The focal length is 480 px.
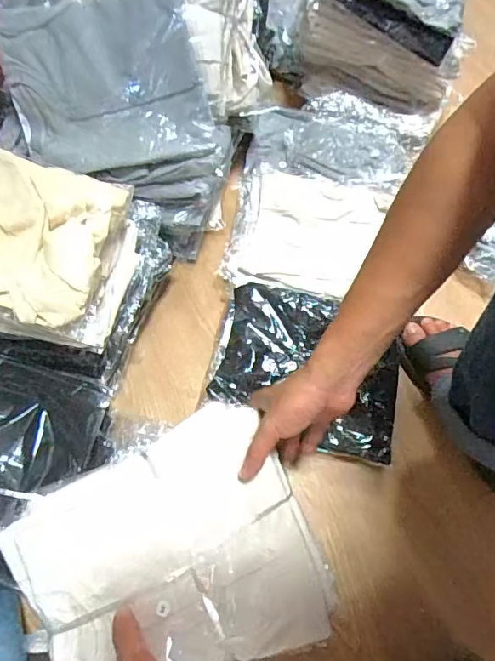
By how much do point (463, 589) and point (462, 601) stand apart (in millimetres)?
13

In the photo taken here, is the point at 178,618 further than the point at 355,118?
No

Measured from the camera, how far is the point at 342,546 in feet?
1.943

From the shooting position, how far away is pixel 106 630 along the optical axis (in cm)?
44.0

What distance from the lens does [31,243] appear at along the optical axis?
52.3 centimetres

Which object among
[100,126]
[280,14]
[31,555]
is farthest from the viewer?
[280,14]

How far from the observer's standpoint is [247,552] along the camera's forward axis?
1.548ft

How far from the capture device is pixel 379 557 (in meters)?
0.588

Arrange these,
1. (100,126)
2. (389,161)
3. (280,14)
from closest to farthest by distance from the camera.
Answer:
(100,126) < (389,161) < (280,14)

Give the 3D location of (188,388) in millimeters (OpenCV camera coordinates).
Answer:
(-79, 76, 649)

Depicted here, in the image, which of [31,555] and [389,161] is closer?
[31,555]

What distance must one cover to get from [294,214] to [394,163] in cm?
19.3

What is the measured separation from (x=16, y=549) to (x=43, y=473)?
0.108 metres

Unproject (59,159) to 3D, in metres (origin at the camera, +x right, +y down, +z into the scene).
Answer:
(-0.259, -0.236, 0.645)

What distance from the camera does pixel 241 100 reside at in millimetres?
681

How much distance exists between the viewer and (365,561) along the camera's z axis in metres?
0.587

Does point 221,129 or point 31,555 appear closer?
point 31,555

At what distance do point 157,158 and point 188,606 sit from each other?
1.698 feet

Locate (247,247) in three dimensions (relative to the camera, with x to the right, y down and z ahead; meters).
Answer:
(-0.001, -0.123, 0.700)

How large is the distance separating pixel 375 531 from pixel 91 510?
0.336 metres

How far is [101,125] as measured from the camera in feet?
2.082

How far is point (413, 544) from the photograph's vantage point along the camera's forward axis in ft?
1.948

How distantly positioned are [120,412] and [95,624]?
0.809 ft
